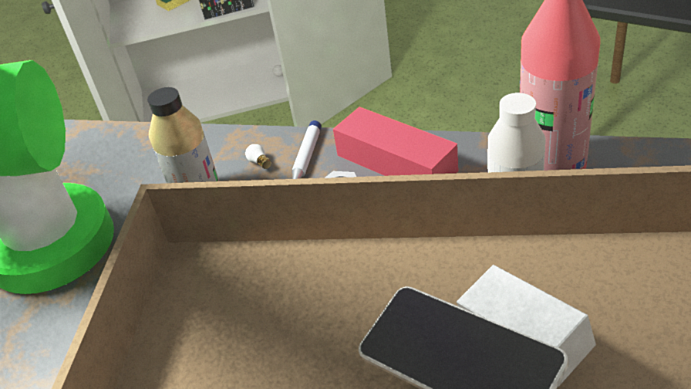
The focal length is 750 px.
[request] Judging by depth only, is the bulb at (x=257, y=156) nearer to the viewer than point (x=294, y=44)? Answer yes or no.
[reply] Yes
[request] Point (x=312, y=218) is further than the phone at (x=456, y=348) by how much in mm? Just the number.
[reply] 159
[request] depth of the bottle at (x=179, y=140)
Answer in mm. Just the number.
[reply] 720
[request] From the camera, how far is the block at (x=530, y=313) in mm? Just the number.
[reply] 562
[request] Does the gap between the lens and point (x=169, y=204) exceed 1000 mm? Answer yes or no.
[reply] No
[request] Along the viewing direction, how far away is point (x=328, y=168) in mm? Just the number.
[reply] 806
